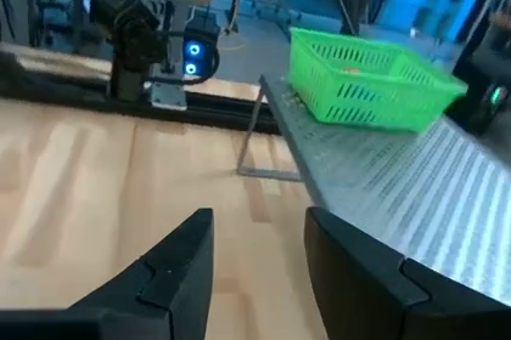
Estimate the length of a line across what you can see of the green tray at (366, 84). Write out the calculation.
True size ≈ 15.9 cm
Edge pixels: (290, 72), (455, 98)
Size in pixels = √((455 − 290)² + (98 − 72)²) = 167 px
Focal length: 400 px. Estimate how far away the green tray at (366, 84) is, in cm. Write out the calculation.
Depth = focal length × true size ÷ size in pixels = 400 × 15.9 ÷ 167 = 38.1 cm
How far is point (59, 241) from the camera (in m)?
0.362
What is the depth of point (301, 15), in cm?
466.1
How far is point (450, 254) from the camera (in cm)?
24.9
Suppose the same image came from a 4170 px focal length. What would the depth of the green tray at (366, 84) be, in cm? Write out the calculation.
Depth = focal length × true size ÷ size in pixels = 4170 × 15.9 ÷ 167 = 397.0 cm
